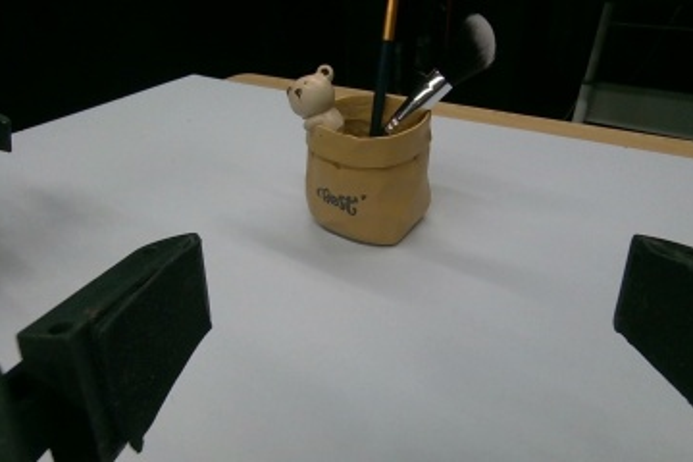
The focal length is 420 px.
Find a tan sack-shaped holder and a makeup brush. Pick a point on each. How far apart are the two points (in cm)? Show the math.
Tan sack-shaped holder: at (366, 172), depth ~ 24.1 cm
Makeup brush: at (470, 52), depth ~ 22.8 cm
Offset across the image ~ 8.6 cm
Depth offset = 24.1 - 22.8 = 1.3 cm
Straight-line distance = sqrt(offset across the image**2 + depth offset**2) = sqrt(8.6**2 + 1.3**2) = 8.7 cm
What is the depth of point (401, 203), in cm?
25.8
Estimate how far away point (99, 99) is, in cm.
112.7
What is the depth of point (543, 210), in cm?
29.7
